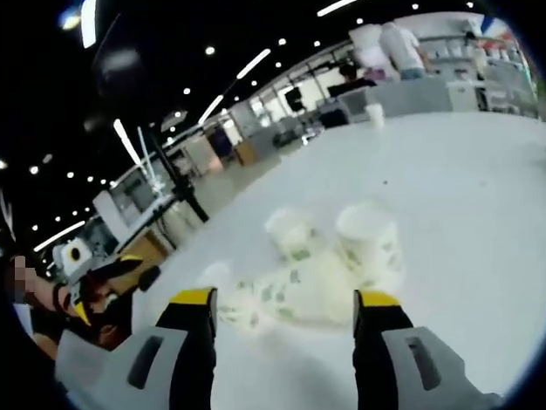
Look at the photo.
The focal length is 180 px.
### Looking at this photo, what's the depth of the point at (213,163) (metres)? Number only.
5.69

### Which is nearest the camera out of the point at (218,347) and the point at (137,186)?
point at (218,347)

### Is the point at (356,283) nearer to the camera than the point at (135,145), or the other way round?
point at (356,283)

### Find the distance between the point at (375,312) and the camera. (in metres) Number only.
0.07

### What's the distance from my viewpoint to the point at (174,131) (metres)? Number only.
5.12

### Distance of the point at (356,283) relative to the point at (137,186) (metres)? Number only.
6.62

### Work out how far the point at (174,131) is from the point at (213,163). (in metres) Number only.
1.78

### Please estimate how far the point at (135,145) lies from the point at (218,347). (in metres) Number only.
5.92

